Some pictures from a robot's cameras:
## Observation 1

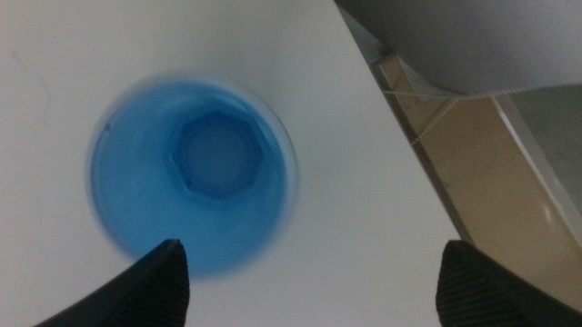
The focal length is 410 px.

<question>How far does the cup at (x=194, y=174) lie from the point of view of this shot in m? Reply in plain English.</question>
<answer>Roughly 0.213m.</answer>
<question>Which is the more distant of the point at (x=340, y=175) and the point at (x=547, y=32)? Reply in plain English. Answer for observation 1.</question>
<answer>The point at (x=547, y=32) is deeper.</answer>
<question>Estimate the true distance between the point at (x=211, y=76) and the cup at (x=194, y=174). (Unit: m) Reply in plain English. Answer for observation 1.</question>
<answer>roughly 0.051m</answer>
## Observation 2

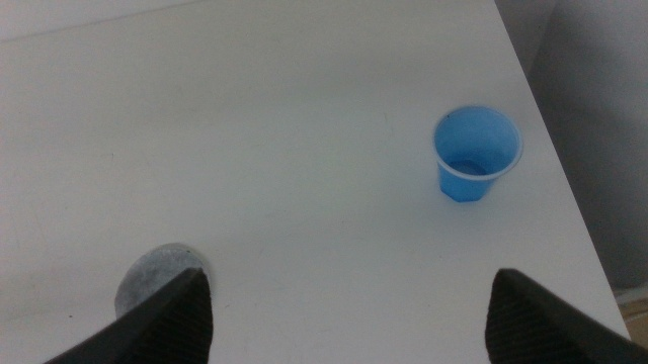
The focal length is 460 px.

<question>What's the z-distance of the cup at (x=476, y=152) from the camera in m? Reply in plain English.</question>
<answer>Roughly 0.426m from the viewpoint.</answer>
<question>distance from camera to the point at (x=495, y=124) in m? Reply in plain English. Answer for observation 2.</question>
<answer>It's roughly 0.382m from the lens.</answer>
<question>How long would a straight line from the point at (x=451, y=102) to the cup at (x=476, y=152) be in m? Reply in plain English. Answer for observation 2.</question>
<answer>0.079m</answer>
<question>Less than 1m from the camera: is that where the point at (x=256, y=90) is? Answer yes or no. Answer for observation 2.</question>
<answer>Yes</answer>
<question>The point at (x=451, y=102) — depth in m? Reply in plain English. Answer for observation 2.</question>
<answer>It's roughly 0.481m from the lens.</answer>
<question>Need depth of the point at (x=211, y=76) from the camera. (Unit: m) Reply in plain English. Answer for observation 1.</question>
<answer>It's roughly 0.206m from the lens.</answer>
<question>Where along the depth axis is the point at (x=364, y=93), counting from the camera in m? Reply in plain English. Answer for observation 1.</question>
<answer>Roughly 0.215m from the viewpoint.</answer>
